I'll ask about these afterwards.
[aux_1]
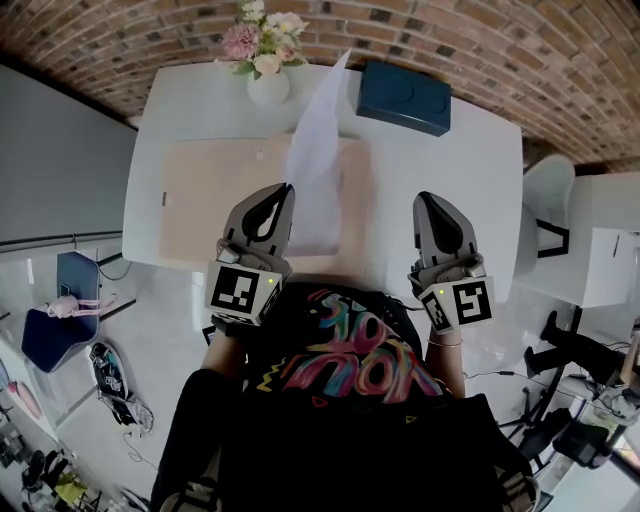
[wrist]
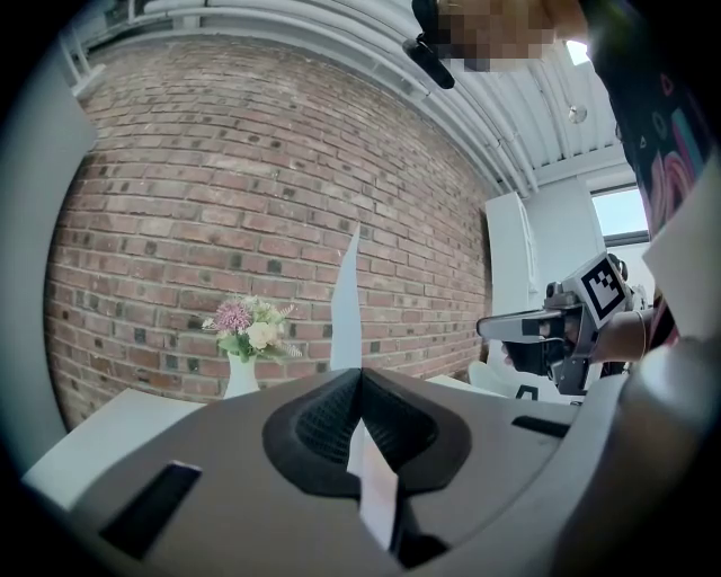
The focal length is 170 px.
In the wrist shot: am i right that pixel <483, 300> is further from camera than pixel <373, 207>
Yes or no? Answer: Yes
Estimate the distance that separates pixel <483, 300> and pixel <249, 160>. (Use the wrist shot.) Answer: ~155.4 cm
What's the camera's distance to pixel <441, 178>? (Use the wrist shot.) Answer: ~92.5 cm
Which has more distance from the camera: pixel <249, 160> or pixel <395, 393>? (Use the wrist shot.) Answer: Pixel <249, 160>
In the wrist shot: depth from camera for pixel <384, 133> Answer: ~71.4 cm
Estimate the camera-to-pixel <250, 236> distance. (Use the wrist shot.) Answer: ~42.8 cm
